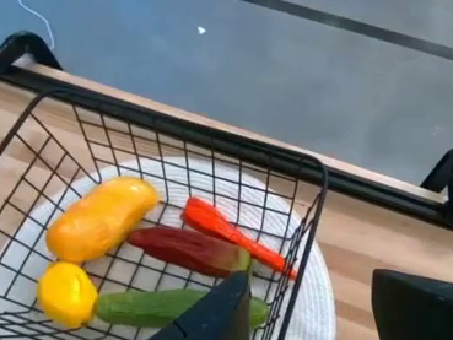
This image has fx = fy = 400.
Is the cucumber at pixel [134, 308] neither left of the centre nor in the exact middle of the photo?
No
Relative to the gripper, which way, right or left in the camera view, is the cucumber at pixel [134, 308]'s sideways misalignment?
Left
